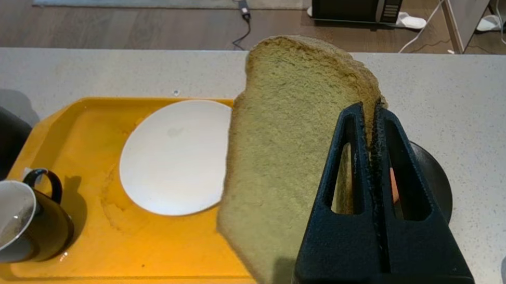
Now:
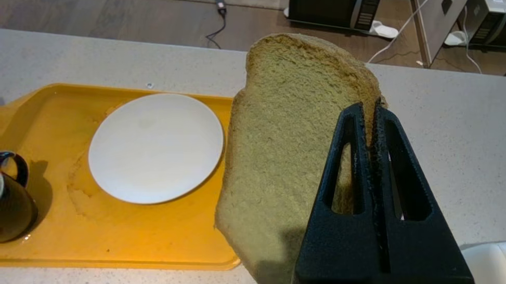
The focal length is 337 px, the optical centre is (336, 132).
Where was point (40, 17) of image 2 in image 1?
[78, 38]
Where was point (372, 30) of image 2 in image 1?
[399, 22]
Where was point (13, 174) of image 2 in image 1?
[48, 192]
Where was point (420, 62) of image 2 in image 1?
[451, 51]
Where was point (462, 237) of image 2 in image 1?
out of view
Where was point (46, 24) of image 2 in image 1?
[84, 44]
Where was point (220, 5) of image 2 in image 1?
[244, 10]
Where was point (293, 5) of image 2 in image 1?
[316, 4]
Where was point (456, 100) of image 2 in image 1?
[501, 86]
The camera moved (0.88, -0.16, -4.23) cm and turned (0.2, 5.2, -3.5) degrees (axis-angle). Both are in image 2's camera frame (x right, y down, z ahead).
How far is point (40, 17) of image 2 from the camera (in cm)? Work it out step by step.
Match in image 1: (78, 38)
Lens distortion: too large to triangulate
Depth: about 163.0 cm
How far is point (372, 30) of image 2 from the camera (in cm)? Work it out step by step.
Match in image 1: (399, 22)
Lens distortion: small
With the camera's turn undone = (399, 22) rotated by (-0.2, -5.2, 3.5) degrees = (374, 28)
Parallax in x = 374 - 372 = 2 px, too small to triangulate
Depth: about 201.5 cm
